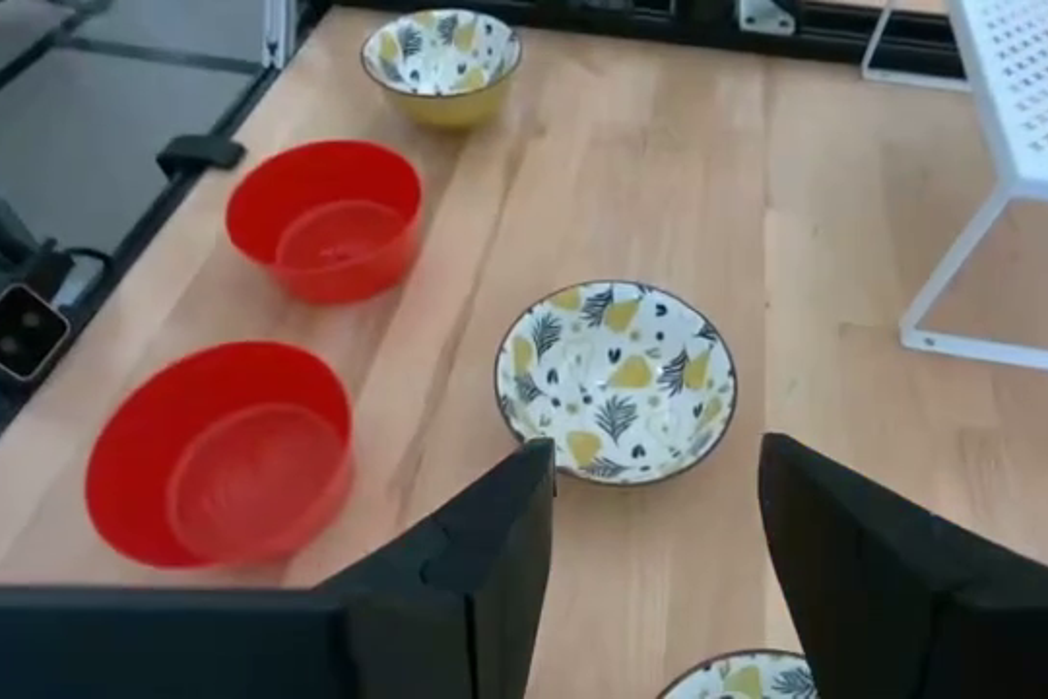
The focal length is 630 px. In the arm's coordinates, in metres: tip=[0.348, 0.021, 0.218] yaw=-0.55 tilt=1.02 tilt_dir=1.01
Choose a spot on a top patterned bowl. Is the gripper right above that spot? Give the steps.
Top patterned bowl: pixel (616, 367)
Going straight down, the gripper lands at: (605, 692)
Error right in the image ≈ 0.007 m
Error up in the image ≈ 0.166 m
Image right, in the arm's axes = (cos(yaw), sin(yaw)) = (cos(-0.55), sin(-0.55)) = (0.853, -0.523)
Image up, in the arm's axes = (-sin(yaw), cos(yaw)) = (0.523, 0.853)
Move = error right × image right + error up × image up = 0.007 × (0.853, -0.523) + 0.166 × (0.523, 0.853) = (0.093, 0.138) m
Target = tip + move = (0.348, 0.021) + (0.093, 0.138) = (0.441, 0.159) m
Distance to move = √(0.093² + 0.138²) = 0.166 m
Lined up (within 0.02 m)? 0.166 ≥ 0.02, so no
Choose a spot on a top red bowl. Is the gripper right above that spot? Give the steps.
Top red bowl: pixel (323, 210)
Going straight down, the gripper lands at: (605, 692)
Error right in the image ≈ -0.200 m
Error up in the image ≈ 0.304 m
Image right, in the arm's axes = (cos(yaw), sin(yaw)) = (cos(-0.55), sin(-0.55)) = (0.853, -0.523)
Image up, in the arm's axes = (-sin(yaw), cos(yaw)) = (0.523, 0.853)
Move = error right × image right + error up × image up = -0.200 × (0.853, -0.523) + 0.304 × (0.523, 0.853) = (-0.012, 0.364) m
Target = tip + move = (0.348, 0.021) + (-0.012, 0.364) = (0.336, 0.385) m
Distance to move = √((-0.012)² + 0.364²) = 0.364 m
Lined up (within 0.02 m)? 0.364 ≥ 0.02, so no
